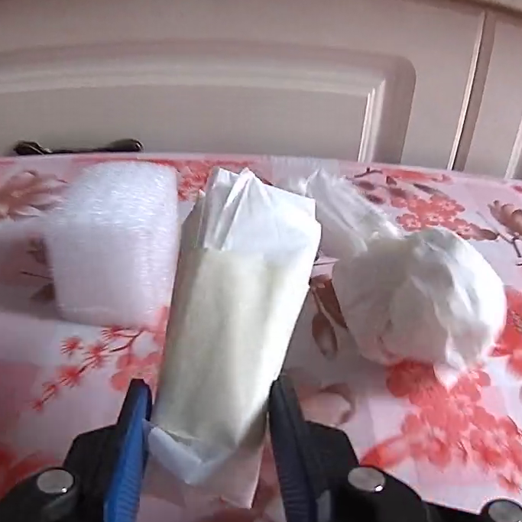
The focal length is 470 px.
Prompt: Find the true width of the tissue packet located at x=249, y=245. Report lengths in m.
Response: Approx. 0.031 m

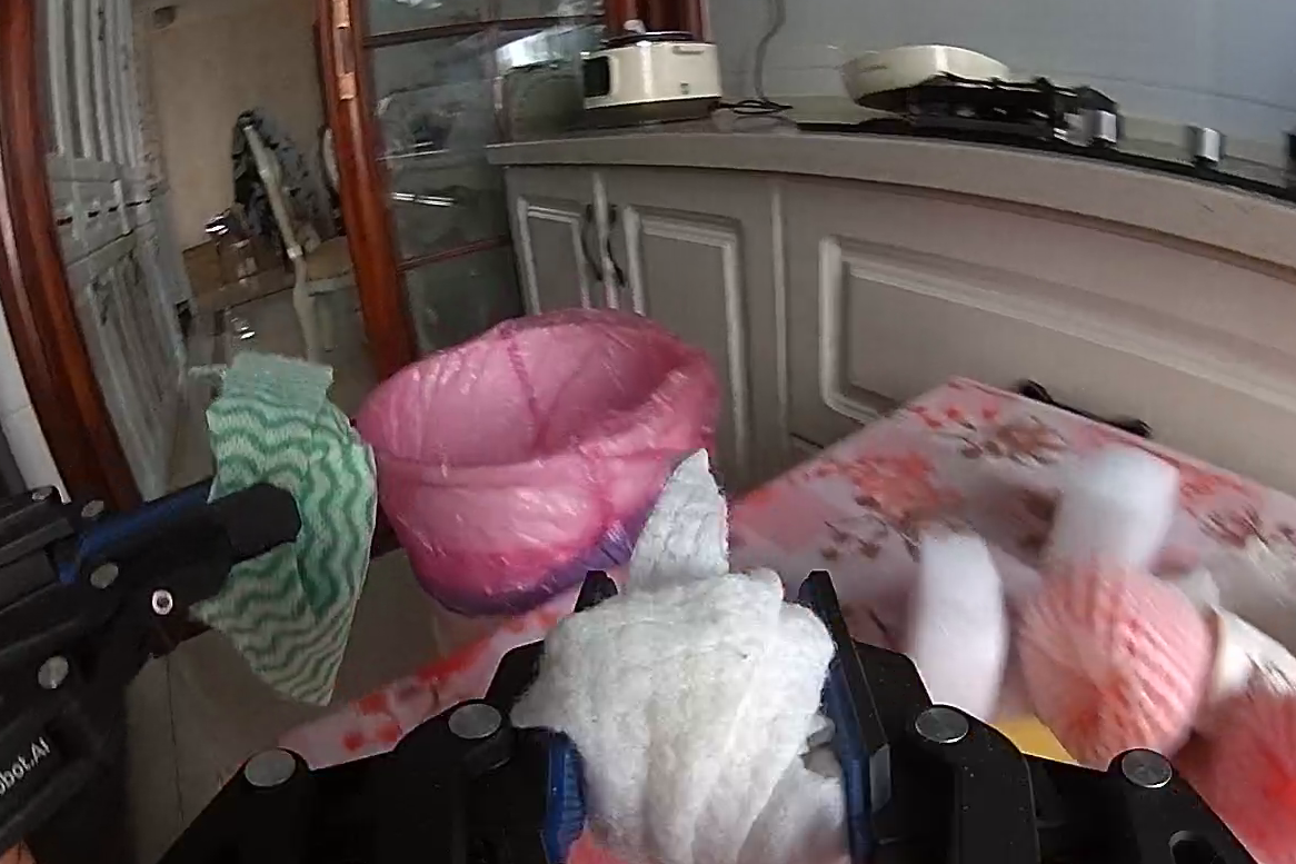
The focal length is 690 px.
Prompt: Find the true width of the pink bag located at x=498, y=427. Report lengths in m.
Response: Approx. 0.218 m

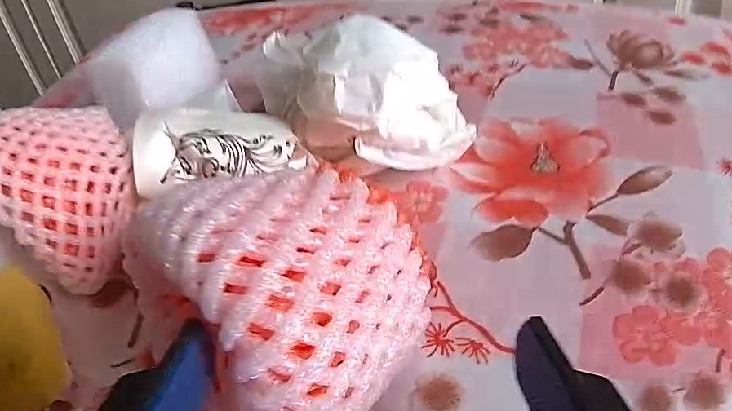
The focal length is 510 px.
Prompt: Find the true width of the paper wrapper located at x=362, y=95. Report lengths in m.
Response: Approx. 0.069 m

